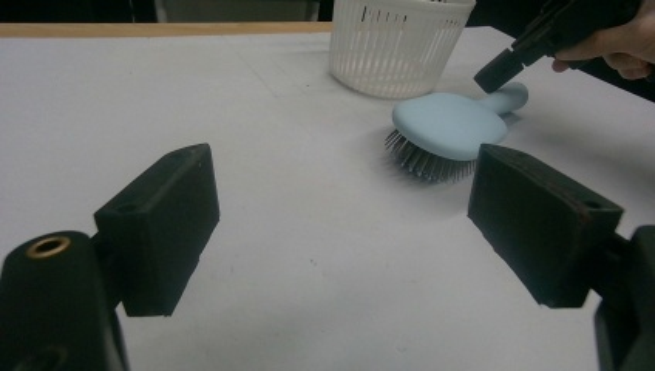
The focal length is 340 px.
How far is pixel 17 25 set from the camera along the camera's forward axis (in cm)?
35.0

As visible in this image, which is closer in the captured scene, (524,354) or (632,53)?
(524,354)

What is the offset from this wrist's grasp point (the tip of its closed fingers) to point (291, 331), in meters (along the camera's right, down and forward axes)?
(-0.021, 0.070, 0.043)

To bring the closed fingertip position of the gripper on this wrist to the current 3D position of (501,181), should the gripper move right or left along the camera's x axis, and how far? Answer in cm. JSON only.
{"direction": "right", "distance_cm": 4.1}

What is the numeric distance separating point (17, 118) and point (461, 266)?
301mm

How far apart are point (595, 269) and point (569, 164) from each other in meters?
0.304

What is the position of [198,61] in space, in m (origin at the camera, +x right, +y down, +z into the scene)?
(-0.129, -0.125, 0.334)

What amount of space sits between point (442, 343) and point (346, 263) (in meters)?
0.061

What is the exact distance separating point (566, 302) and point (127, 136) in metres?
0.252

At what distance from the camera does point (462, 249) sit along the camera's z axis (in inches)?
8.18

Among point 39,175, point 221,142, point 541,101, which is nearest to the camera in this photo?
point 39,175

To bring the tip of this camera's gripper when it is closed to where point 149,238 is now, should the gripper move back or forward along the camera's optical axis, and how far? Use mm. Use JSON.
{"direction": "back", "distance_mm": 39}

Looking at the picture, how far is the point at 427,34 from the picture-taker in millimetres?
298

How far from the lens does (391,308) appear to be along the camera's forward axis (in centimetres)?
16.8

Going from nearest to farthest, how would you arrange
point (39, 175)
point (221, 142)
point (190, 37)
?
point (39, 175) → point (221, 142) → point (190, 37)

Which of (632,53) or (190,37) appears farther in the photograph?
(190,37)

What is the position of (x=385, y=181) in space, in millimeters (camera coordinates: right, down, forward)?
(42, -3, 244)

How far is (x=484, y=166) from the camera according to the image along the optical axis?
95 mm

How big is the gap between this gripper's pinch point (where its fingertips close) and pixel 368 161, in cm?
15.4

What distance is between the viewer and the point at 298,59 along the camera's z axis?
382 mm

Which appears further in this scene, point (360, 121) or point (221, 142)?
point (360, 121)

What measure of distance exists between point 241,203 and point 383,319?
0.104 m

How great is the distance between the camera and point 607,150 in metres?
0.355

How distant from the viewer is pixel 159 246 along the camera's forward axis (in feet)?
0.235

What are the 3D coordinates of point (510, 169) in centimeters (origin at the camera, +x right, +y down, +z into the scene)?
(4.6, -0.4, 8.5)

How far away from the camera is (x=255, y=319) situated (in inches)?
5.97

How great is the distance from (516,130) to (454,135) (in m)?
0.167
